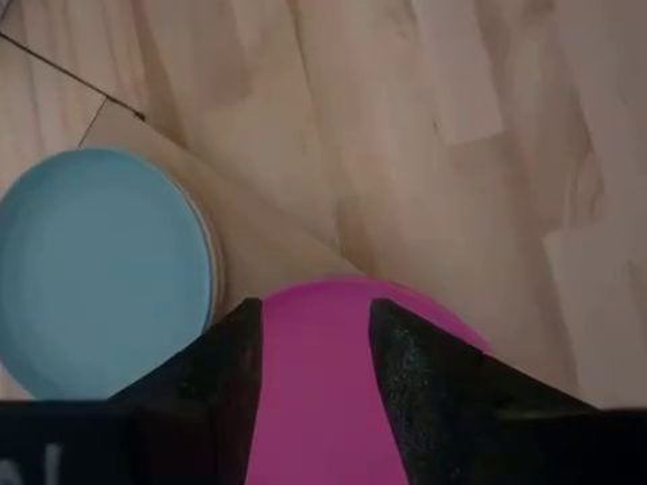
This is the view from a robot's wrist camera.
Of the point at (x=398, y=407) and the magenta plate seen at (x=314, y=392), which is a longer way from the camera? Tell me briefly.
The magenta plate seen at (x=314, y=392).
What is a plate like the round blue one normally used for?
Serving food
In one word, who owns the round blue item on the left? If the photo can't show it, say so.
Unknown
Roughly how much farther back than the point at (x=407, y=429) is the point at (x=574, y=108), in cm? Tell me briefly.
My estimate is 24.3 centimetres.
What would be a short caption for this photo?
Gripper above colourful plates on wood
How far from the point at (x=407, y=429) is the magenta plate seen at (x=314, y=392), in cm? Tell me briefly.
~18.6 centimetres
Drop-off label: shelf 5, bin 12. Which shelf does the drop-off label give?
The label gives shelf 5.
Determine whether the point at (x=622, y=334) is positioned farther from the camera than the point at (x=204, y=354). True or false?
true
